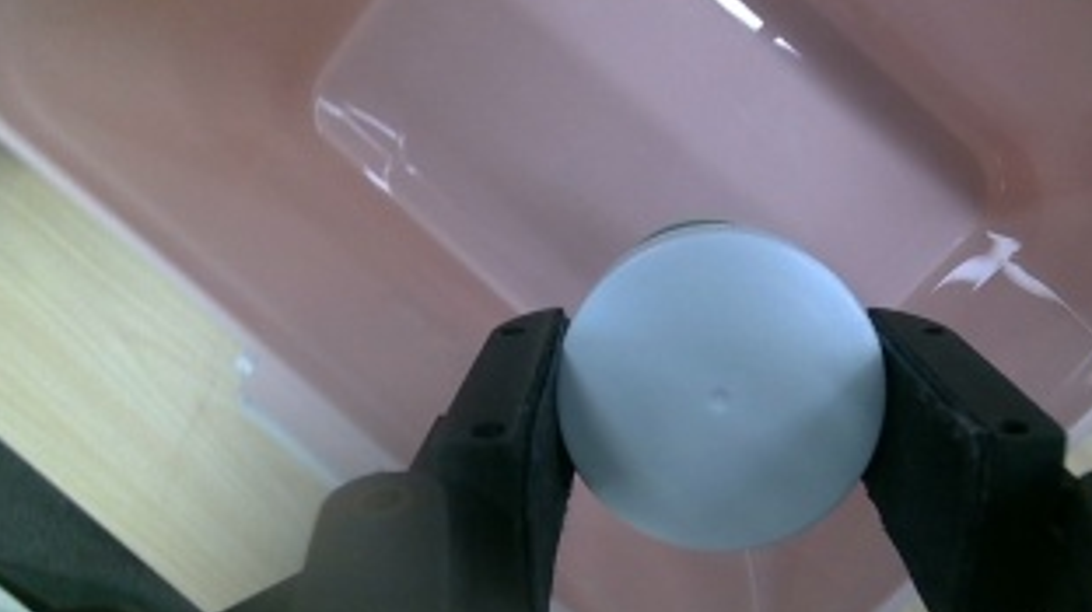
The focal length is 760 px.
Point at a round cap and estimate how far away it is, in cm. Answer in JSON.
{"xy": [722, 365], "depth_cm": 9.0}
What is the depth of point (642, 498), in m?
0.091
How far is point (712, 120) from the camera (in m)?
0.256
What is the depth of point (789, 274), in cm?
9.0
